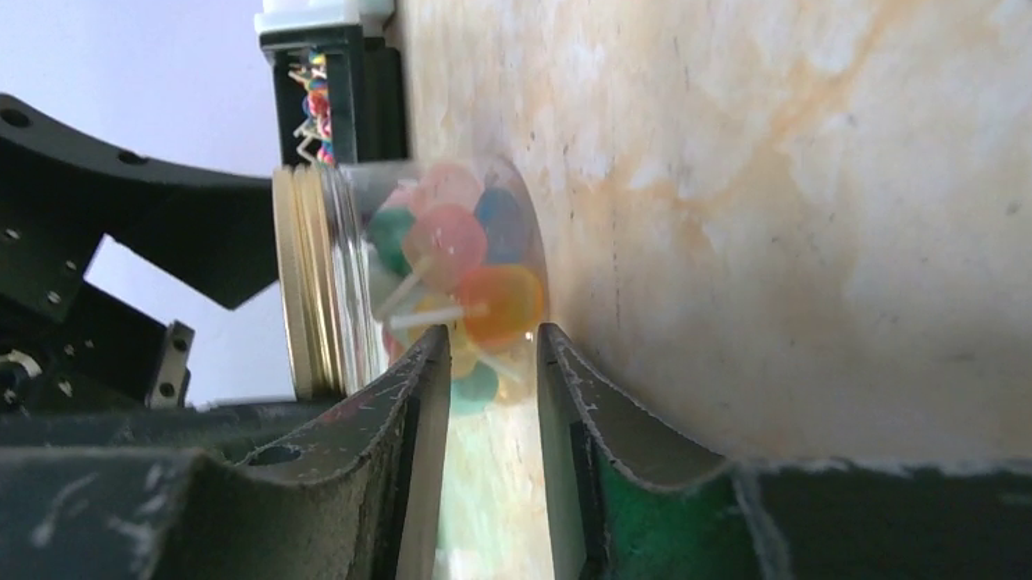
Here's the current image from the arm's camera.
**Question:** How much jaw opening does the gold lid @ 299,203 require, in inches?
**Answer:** 0.5 inches

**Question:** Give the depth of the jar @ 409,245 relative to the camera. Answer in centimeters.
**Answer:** 15.4 centimeters

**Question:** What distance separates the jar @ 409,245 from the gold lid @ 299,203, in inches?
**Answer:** 1.2 inches

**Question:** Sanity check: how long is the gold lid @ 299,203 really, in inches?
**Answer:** 2.3 inches

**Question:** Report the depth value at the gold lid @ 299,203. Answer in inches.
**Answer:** 6.0 inches

